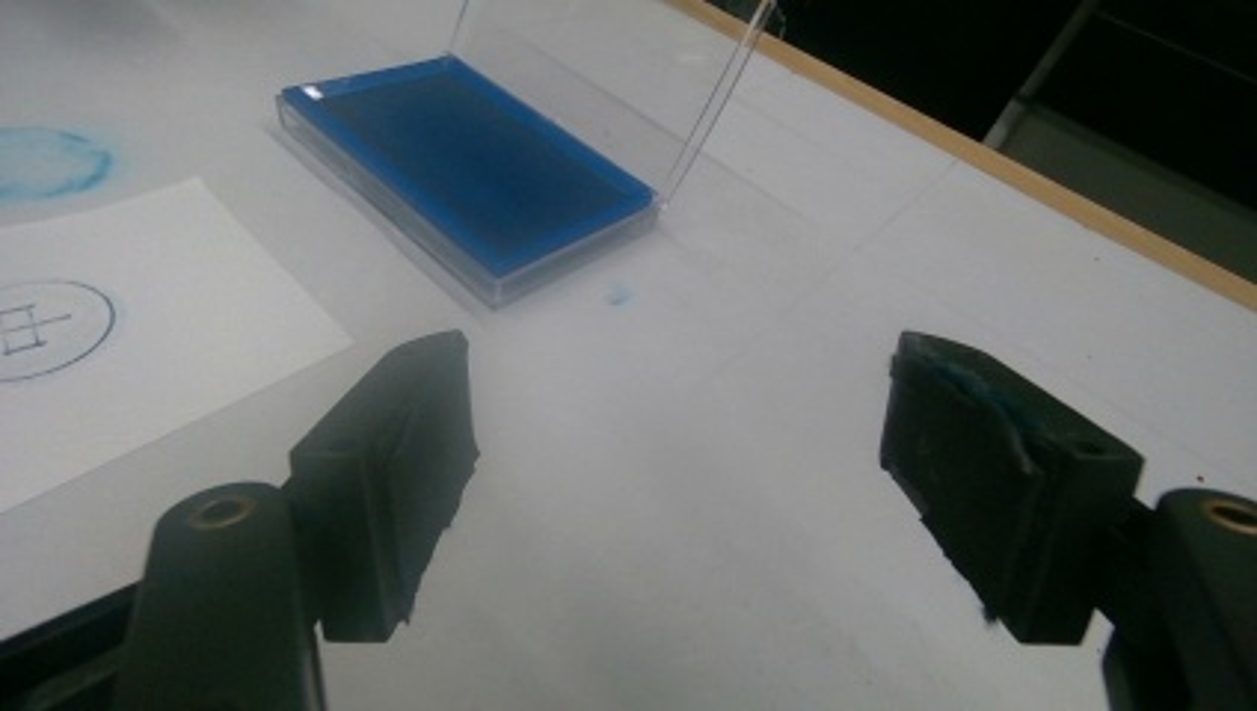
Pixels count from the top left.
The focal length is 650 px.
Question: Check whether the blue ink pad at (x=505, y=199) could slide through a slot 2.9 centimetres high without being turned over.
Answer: Yep

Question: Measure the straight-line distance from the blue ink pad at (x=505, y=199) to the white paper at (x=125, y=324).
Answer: 12.3 centimetres

